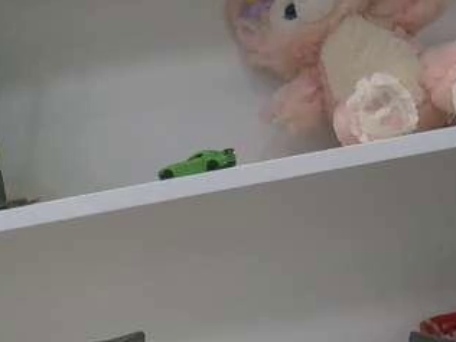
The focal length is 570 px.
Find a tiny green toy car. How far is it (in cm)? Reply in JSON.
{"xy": [199, 162], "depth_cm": 57.2}
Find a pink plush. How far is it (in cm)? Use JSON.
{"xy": [362, 38], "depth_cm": 61.8}
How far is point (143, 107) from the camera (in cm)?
72.9
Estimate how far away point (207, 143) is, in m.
0.731
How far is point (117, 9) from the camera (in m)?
0.722
